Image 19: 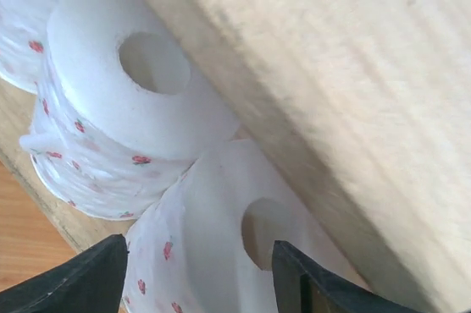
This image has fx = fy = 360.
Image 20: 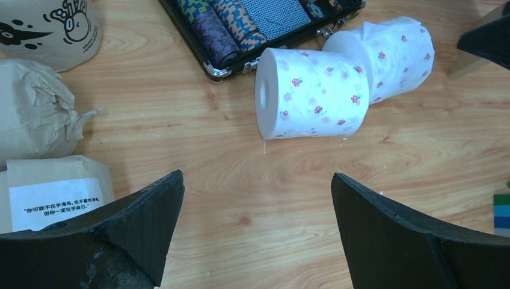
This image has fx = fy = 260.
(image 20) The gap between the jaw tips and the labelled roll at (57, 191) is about 17.1 centimeters.
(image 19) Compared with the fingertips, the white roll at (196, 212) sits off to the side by 0.2 centimeters left.
